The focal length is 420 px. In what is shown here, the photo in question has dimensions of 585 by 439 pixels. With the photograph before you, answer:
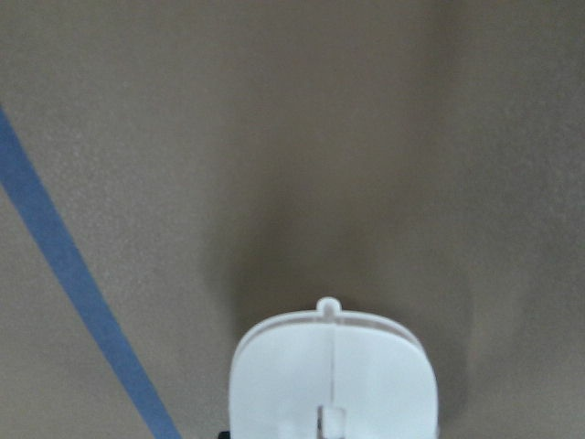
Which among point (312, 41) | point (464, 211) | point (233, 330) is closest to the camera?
point (312, 41)

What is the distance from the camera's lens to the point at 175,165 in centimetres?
10.4

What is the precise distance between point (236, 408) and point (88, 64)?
103mm

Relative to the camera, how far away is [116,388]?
0.493 ft

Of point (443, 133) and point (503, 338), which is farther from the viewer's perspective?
point (503, 338)

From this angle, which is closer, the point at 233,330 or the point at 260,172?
the point at 260,172

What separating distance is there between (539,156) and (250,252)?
0.08m

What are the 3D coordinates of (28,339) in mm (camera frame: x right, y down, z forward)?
(-86, 38, 137)

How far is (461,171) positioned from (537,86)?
0.080 ft

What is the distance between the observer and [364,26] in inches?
3.41

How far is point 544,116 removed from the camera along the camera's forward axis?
0.10m

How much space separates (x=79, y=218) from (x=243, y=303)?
52 mm

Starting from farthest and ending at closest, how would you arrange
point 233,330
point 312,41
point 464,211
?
point 233,330 > point 464,211 > point 312,41

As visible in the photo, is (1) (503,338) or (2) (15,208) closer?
(2) (15,208)

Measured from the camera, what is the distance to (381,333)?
0.12 m

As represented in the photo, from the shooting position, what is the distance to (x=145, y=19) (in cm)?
8.6

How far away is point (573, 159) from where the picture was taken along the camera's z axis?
102mm

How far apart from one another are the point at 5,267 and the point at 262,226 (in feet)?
0.25

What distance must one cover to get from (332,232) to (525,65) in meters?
0.06

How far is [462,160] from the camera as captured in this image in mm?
103

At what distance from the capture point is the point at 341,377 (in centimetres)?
12.4

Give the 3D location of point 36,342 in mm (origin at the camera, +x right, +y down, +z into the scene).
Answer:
(-84, 40, 138)

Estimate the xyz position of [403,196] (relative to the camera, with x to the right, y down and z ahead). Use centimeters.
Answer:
(2.8, -0.6, 10.8)
